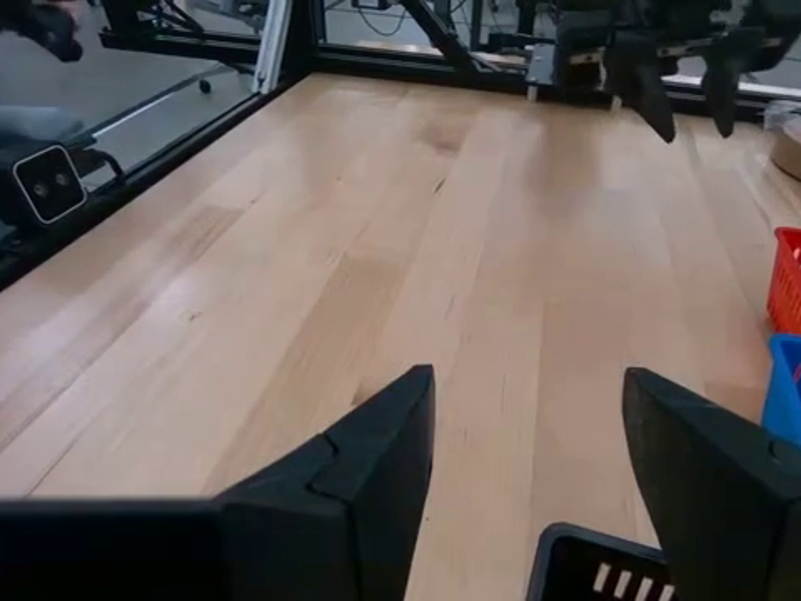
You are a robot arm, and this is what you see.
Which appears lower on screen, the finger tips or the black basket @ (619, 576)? the black basket @ (619, 576)
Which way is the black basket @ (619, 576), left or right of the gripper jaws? right
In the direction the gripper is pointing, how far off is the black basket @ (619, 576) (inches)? 1.3 inches
